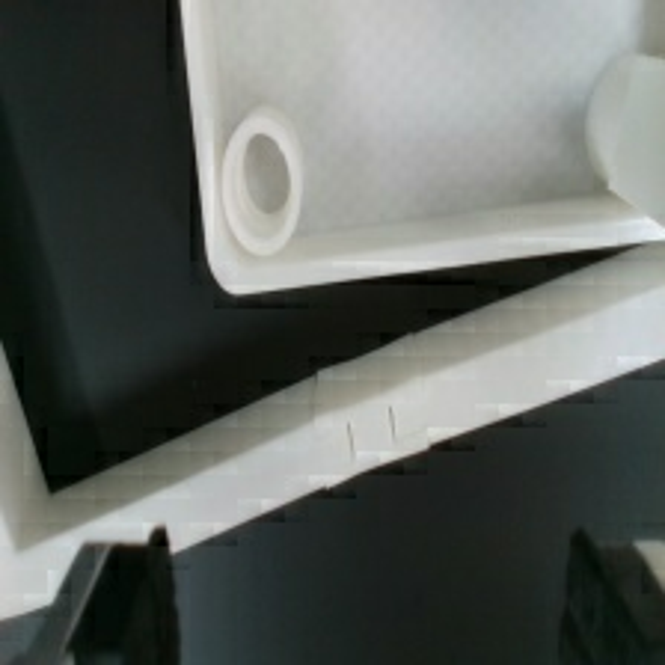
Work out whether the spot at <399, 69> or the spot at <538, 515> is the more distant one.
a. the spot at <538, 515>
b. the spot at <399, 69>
a

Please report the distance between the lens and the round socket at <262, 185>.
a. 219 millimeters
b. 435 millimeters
a

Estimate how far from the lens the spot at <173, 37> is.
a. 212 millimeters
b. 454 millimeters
a

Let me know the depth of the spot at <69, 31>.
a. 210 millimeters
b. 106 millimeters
a

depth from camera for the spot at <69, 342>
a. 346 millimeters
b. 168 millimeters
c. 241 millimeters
c

